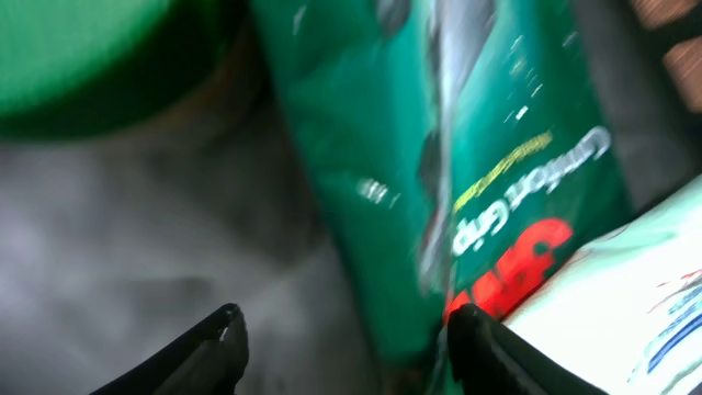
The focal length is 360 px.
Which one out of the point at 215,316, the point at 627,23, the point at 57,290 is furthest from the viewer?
the point at 627,23

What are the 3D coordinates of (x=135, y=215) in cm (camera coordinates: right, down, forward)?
(-7.1, 0.6, 11.6)

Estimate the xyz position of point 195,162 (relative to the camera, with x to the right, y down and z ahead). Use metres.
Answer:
(-0.052, -0.012, 0.118)

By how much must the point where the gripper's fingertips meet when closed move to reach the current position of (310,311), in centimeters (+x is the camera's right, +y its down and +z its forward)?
(-1.4, 0.8, 3.6)

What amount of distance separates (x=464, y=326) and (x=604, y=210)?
8.4 centimetres

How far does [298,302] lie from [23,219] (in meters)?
0.090

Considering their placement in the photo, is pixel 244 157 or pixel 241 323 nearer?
pixel 241 323

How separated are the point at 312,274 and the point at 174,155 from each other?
0.204ft

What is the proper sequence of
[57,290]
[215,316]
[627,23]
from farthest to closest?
[627,23], [57,290], [215,316]

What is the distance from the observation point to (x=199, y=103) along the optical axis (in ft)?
0.384

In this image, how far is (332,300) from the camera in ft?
0.435

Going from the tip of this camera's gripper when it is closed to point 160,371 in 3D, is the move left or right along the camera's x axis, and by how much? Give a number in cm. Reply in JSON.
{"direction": "left", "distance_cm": 3.2}

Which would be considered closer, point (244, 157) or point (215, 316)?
point (215, 316)

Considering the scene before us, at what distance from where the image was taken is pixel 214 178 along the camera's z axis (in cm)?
12.0

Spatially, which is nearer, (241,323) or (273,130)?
(241,323)

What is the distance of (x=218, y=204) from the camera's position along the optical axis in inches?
4.76

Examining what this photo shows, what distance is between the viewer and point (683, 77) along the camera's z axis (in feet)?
0.430

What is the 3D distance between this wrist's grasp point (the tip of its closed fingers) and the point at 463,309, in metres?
0.030

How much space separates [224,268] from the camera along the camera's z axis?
0.405ft

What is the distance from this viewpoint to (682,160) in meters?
0.148

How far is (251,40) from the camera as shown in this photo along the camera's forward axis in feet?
0.388

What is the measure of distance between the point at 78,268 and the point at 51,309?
0.015 metres

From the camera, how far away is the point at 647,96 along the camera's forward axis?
0.467 feet

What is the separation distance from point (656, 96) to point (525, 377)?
0.142 meters

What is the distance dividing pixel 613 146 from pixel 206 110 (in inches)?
6.15

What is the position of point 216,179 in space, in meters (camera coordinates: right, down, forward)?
(-0.046, -0.006, 0.120)

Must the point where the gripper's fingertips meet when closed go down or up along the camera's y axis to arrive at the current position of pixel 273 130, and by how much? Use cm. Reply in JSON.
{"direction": "up", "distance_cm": 5.7}
